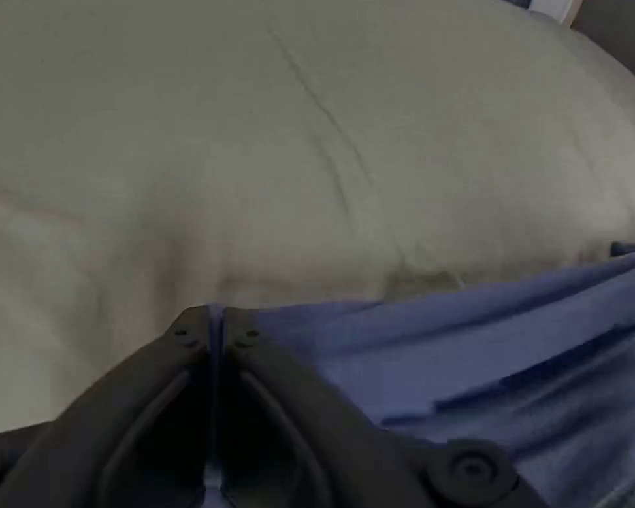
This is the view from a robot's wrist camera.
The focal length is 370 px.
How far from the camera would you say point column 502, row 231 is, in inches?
13.7
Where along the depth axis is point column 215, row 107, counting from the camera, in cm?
31.6
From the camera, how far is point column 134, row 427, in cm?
6.3
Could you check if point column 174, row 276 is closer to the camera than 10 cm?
nope
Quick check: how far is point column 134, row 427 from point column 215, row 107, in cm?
31.1
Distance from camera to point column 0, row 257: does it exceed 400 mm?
nope
